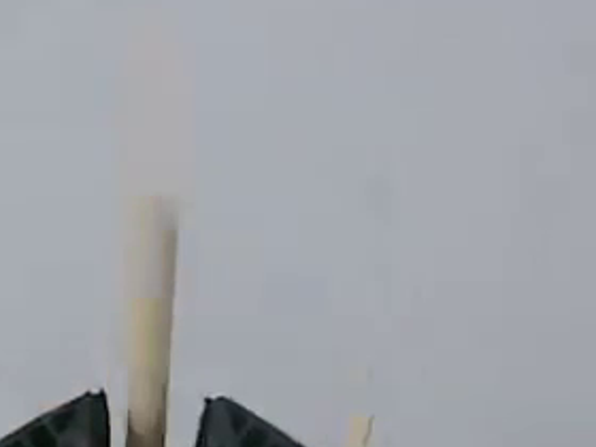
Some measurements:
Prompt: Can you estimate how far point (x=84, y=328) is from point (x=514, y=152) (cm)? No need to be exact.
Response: 20 cm

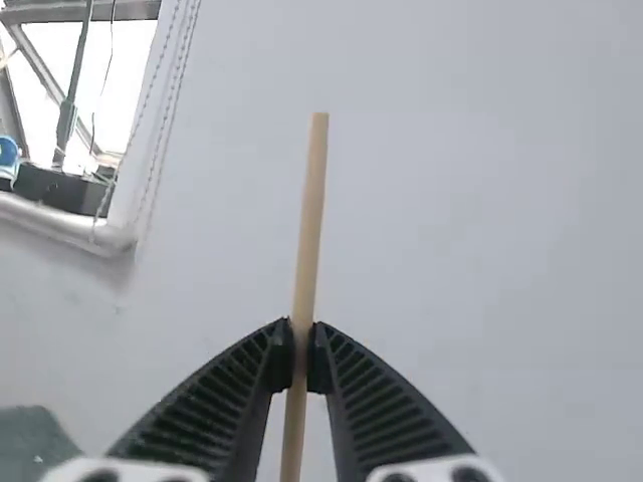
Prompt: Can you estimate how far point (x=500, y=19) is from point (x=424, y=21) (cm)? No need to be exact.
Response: 6 cm

